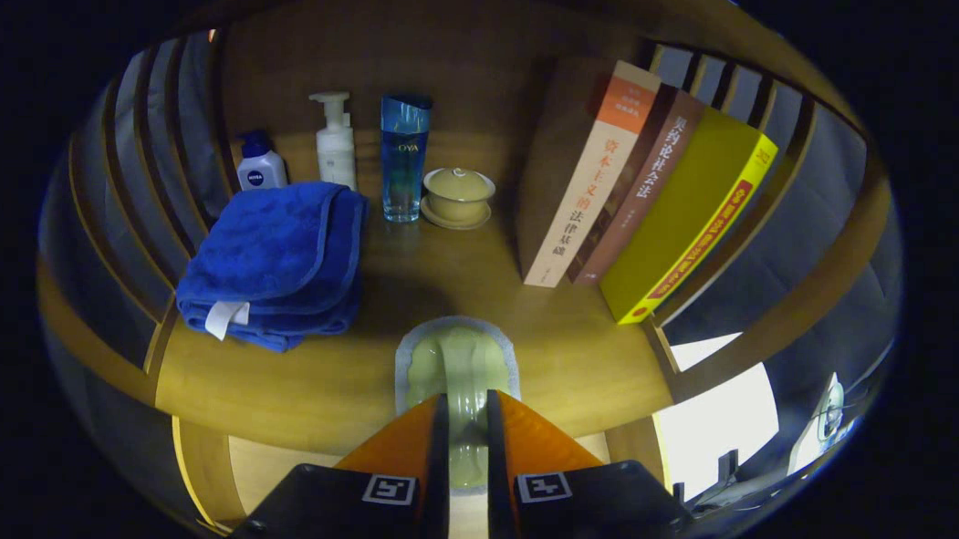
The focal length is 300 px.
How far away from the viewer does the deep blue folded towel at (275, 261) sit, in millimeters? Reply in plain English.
The deep blue folded towel at (275, 261) is at a depth of 201 mm.
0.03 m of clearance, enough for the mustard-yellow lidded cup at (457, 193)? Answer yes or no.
No.
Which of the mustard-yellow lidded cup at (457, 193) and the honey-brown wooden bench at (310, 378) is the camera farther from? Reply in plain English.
Between the mustard-yellow lidded cup at (457, 193) and the honey-brown wooden bench at (310, 378), the more distant from the lens is the mustard-yellow lidded cup.
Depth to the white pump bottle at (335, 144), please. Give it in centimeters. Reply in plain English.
The white pump bottle at (335, 144) appears at a camera distance of 26.9 cm.
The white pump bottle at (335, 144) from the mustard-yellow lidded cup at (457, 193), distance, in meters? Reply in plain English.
A straight line from the white pump bottle at (335, 144) to the mustard-yellow lidded cup at (457, 193) would be 0.151 m long.
